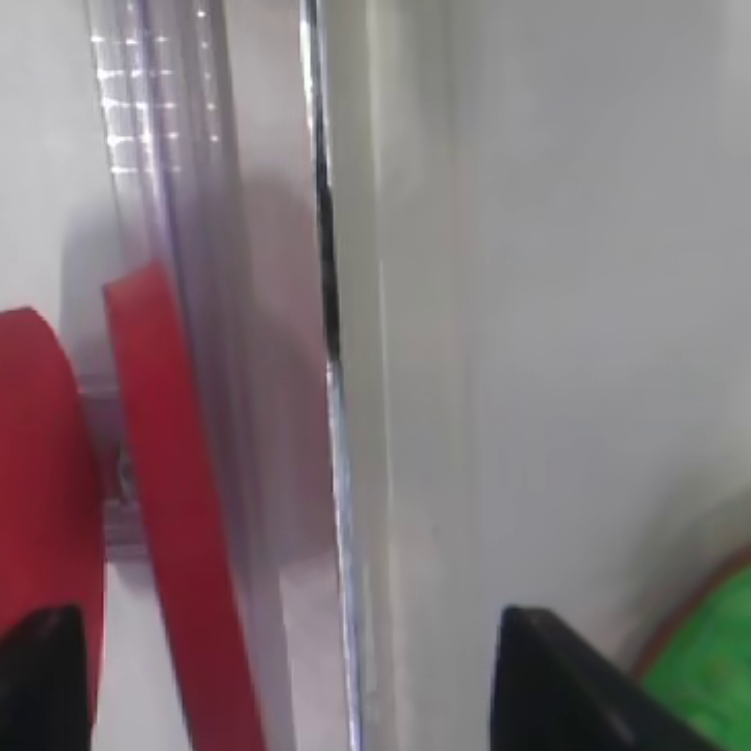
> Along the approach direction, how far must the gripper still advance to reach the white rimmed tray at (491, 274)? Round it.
Roughly 7 centimetres ahead of the tips.
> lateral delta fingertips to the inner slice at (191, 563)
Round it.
About 1 centimetre to the left.
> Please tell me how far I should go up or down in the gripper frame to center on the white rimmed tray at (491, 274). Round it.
Move 3 centimetres up.
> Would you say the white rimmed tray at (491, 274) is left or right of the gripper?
The answer is right.
